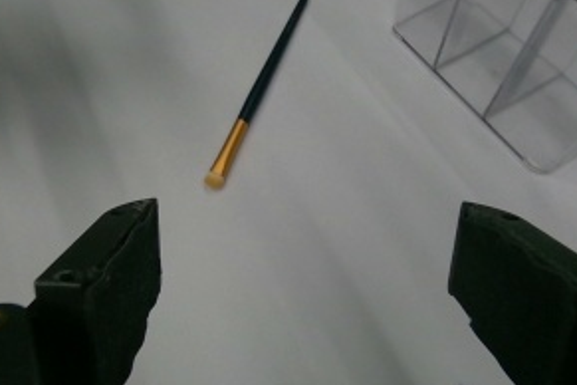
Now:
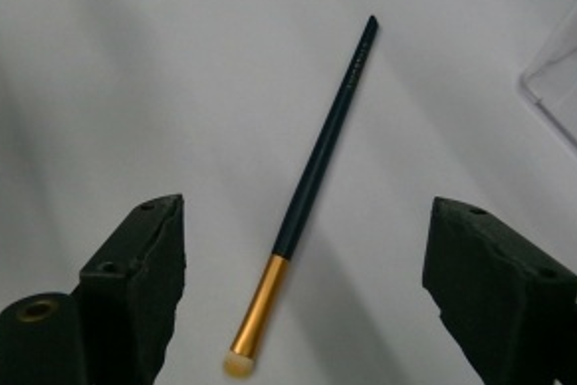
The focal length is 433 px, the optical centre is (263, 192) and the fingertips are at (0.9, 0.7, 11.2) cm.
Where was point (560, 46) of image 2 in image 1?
[415, 6]
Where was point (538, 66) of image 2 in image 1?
[403, 18]
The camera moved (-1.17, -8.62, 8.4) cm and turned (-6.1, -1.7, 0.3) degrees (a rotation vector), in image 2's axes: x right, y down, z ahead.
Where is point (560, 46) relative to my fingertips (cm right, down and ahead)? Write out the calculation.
Same point in image 1: (415, 6)
Lens distortion: small
Corrected for the turn = (415, 6) rotated by (6.1, 1.7, -0.3) degrees = (437, -55)
Disparity in x = 437 - 560 = -123 px
Pixels from centre = 437 - 263 = 174 px
Depth = (focal length * move right - pixels from centre * move ahead) / disparity = (433 * (-1.17) - 174 * 8.4) / (-123) = (-506.61 - 1461.6) / (-123) = -1968.21 / (-123) = 16.0 cm
Right of the camera = (x - centre x) * depth / focal length = (560 - 263) * 16.0 / 433 = 11.0 cm
Down from the camera = (y - centre y) * depth / focal length = (46 - 192) * 16.0 / 433 = -5.4 cm
From the fingertips = (right, down, depth) - fingertips = (11.0, -5.4, 16.0) - (0.9, 0.7, 11.2) = (10.1, -6.1, 4.8) cm
Between the fingers? no
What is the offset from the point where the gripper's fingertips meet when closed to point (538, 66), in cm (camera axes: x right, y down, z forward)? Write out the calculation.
Same point in image 1: (403, 18)
Lens distortion: small
Corrected for the turn = (403, 18) rotated by (6.1, 1.7, -0.3) degrees = (424, -41)
Disparity in x = 424 - 538 = -114 px
Pixels from centre = 424 - 263 = 161 px
Depth = (focal length * move right - pixels from centre * move ahead) / disparity = (433 * (-1.17) - 161 * 8.4) / (-114) = (-506.61 - 1352.4) / (-114) = -1859.01 / (-114) = 16.3 cm
Right of the camera ≈ 10.5 cm
Down from the camera ≈ -4.8 cm
From the fingertips = (right, down, depth) - fingertips = (10.5, -4.8, 16.3) - (0.9, 0.7, 11.2) = (9.6, -5.5, 5.1) cm
Between the fingers? no
